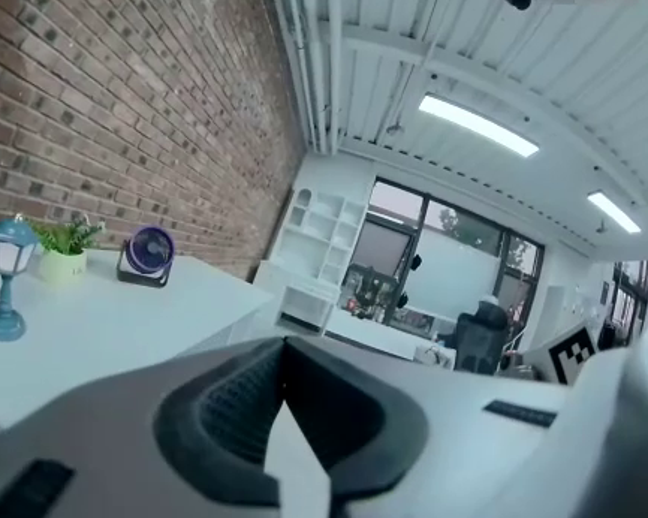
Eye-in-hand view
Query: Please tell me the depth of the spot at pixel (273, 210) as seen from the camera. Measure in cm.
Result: About 269.1cm
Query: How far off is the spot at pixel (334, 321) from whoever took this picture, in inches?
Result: About 129.6in
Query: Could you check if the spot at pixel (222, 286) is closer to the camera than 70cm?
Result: No
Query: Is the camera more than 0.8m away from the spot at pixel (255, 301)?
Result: Yes
